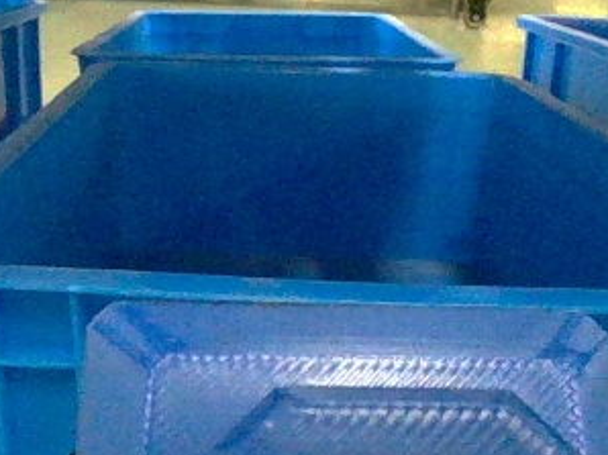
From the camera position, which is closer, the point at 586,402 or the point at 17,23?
the point at 586,402

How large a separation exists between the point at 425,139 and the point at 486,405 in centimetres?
59.0

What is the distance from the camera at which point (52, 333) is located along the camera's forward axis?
234 mm

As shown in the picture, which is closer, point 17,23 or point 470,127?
point 470,127

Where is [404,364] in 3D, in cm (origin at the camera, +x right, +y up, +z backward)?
(0.8, -1.1, -6.5)

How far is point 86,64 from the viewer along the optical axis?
0.671 meters

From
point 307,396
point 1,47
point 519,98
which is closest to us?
point 307,396

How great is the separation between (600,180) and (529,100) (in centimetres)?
13.5

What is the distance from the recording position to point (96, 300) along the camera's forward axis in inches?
9.34

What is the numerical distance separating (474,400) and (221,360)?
0.020m

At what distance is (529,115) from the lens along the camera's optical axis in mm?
561

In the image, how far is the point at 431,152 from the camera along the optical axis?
646mm

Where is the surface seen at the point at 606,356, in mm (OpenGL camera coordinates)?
(25, -11, -69)

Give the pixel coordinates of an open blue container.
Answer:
[396, 288]

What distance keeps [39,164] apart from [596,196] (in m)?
0.288

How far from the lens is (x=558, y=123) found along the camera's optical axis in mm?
513

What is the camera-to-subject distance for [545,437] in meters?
0.065

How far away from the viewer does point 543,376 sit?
66mm
